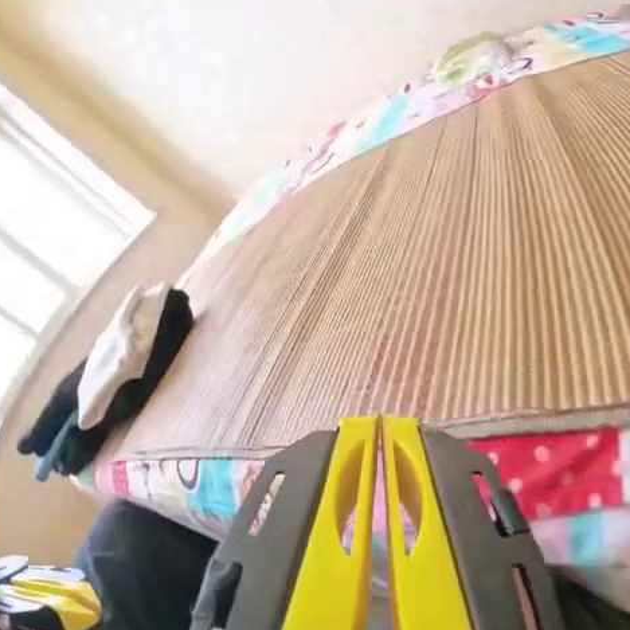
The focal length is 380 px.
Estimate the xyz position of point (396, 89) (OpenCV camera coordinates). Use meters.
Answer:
(0.321, -1.038, 1.578)

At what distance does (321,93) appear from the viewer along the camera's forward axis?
5.650 ft

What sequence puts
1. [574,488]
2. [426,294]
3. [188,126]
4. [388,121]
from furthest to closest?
[188,126] > [388,121] > [426,294] > [574,488]

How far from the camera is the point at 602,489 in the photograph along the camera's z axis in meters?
0.14

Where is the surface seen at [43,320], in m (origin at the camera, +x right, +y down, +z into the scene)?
(-1.472, -0.069, 1.817)

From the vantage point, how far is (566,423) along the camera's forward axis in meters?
0.17

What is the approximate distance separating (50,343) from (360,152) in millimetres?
1663

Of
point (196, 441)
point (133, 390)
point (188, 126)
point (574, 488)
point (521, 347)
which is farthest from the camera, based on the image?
point (188, 126)

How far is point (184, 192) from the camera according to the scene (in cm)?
236.5

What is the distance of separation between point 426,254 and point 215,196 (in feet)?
7.28

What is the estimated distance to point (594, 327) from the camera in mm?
201

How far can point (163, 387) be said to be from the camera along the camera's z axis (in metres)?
0.76

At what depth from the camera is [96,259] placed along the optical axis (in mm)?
2132

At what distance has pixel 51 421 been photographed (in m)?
0.84

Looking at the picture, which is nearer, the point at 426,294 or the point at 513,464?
the point at 513,464

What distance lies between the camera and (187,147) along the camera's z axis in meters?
2.18

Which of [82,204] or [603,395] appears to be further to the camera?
[82,204]

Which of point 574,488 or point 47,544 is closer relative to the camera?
point 574,488

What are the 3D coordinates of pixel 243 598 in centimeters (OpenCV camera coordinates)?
(-1.5, 5.1, 5.6)

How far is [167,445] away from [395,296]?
39.4cm

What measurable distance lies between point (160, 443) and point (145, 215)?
2.02 meters

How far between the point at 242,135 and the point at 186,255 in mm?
750

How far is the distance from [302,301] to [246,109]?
5.797ft
